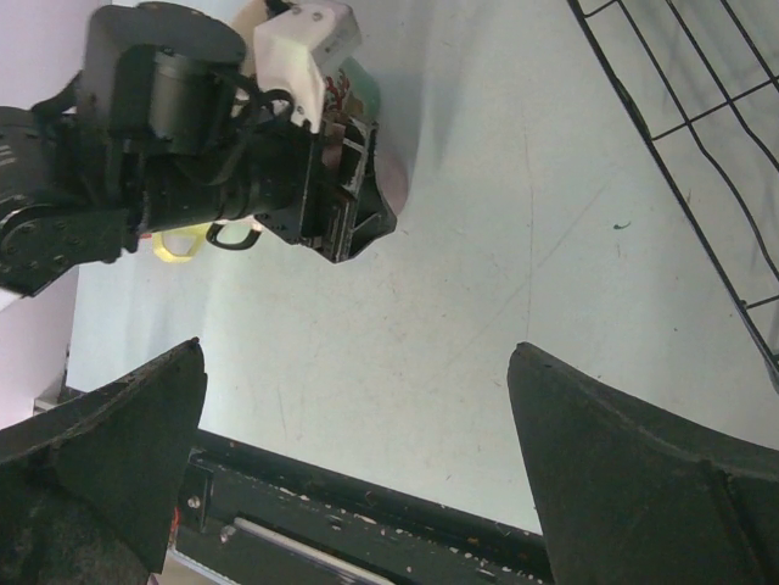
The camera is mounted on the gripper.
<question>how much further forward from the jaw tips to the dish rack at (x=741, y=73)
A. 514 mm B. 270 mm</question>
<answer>B</answer>
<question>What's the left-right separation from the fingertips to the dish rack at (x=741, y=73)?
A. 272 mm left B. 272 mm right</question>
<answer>B</answer>
